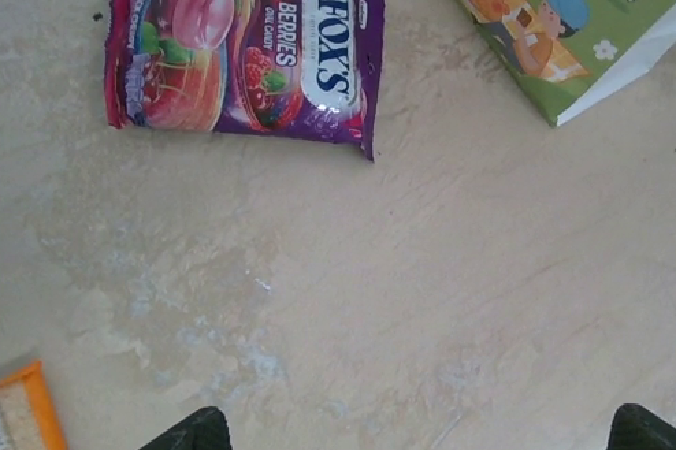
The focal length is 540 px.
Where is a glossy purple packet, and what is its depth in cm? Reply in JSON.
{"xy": [240, 54], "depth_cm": 29.9}
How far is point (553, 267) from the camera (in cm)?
34.7
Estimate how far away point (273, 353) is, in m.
0.29
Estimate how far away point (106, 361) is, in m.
0.27
